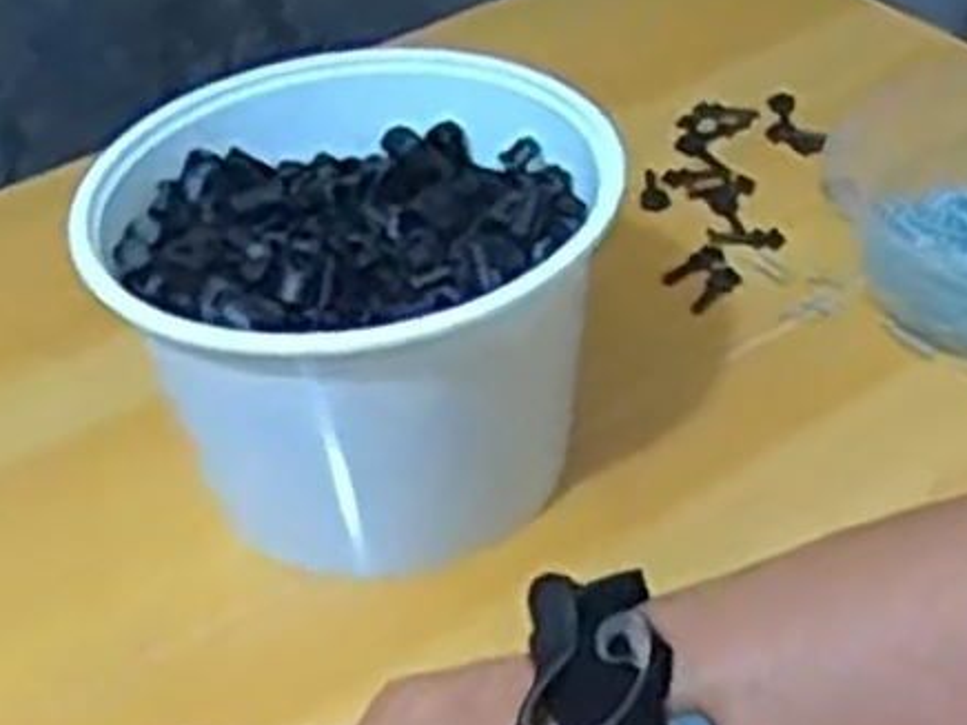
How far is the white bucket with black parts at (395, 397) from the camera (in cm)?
57.2
